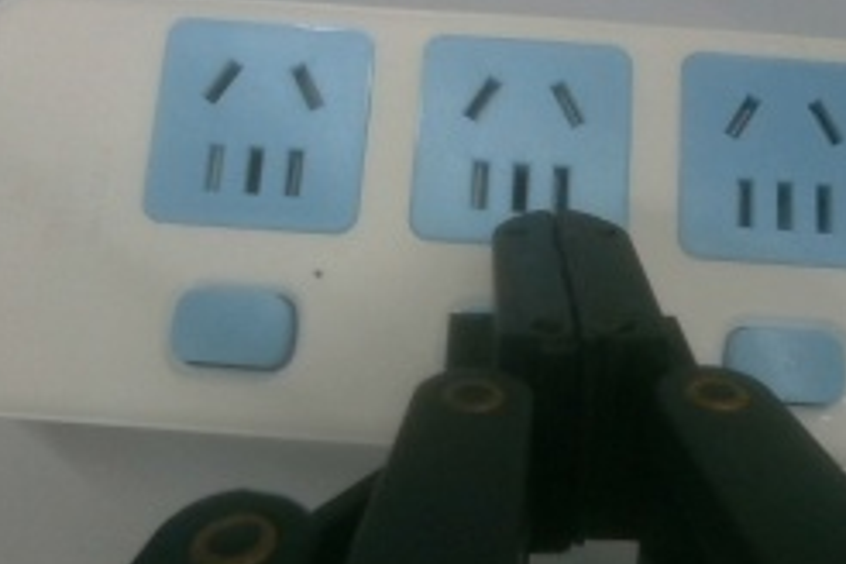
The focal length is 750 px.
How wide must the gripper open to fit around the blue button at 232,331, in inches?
roughly 0.4 inches
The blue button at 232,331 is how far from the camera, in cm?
roughly 10.8 centimeters
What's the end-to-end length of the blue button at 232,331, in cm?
roughly 1.8 centimeters
